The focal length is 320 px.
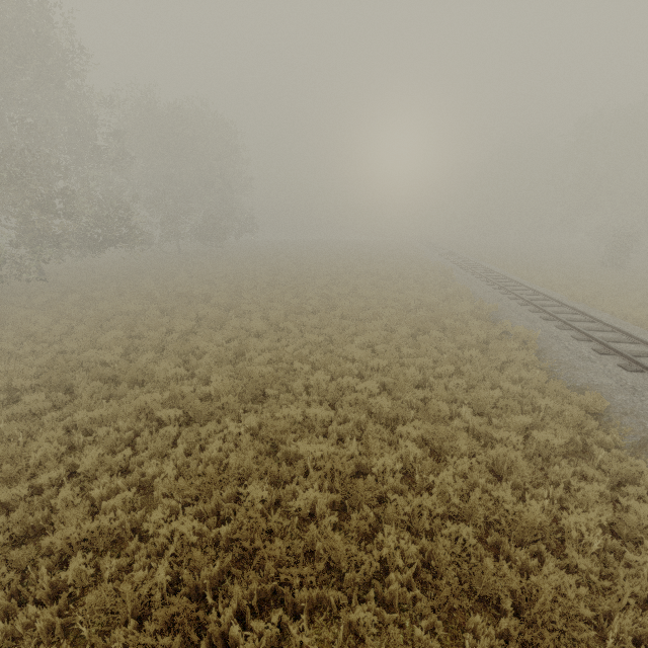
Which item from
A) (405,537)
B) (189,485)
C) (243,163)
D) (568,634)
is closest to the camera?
(568,634)

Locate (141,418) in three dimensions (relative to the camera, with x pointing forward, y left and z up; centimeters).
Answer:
(774, 437, -226)

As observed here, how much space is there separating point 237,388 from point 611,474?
8.30 meters

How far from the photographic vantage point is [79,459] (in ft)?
21.7

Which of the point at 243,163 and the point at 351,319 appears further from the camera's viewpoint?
the point at 243,163

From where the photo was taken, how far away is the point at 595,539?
4832mm

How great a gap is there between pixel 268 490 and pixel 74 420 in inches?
213

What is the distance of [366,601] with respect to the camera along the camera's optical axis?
4332 millimetres

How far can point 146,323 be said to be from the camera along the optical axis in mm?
14508

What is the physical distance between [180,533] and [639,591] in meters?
6.19

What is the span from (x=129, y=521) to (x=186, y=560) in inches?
57.8

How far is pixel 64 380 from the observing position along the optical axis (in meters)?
9.49

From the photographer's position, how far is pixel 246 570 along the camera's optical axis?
474 cm

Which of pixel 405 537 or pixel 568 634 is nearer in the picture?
pixel 568 634

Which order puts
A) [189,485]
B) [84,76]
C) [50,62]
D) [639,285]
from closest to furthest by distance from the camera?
1. [189,485]
2. [50,62]
3. [84,76]
4. [639,285]

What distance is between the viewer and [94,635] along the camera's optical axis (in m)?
3.68

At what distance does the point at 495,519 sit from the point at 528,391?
456 cm

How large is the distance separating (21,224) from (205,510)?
21.7 meters

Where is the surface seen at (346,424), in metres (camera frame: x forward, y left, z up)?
(7.52, -0.53, -2.34)

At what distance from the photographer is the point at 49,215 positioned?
65.9 ft

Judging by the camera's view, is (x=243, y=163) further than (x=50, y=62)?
Yes

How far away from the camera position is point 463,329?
42.7 feet
